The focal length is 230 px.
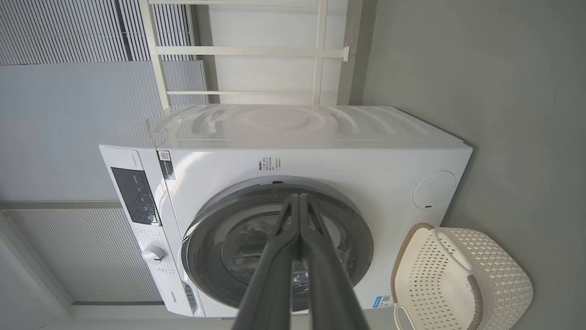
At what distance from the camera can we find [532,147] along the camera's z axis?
13.84 inches

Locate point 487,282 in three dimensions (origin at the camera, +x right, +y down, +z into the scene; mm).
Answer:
(293, 180, 321)

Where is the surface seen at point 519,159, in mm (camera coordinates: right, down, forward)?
(394, -4, 372)

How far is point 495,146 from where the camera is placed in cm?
41.5

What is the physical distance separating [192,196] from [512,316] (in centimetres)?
59.0

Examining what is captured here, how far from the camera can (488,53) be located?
430mm

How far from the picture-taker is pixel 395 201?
48.7 centimetres

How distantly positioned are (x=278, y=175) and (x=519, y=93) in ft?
1.47

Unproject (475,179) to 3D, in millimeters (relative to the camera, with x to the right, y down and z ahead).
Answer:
(384, 36, 459)

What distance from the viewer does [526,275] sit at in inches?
13.23

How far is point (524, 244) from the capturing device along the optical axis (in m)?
0.35

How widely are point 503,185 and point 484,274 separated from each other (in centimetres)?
17.6

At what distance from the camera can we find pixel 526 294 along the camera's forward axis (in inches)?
13.05

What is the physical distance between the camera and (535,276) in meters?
0.33

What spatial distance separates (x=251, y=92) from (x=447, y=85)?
31.43 inches

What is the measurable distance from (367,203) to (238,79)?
2.814 ft

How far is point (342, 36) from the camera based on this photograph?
0.99 m

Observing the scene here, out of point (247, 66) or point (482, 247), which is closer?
point (482, 247)

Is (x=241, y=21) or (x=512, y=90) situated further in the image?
(x=241, y=21)

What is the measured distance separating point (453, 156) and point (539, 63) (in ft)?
0.64

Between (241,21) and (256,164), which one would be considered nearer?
(256,164)
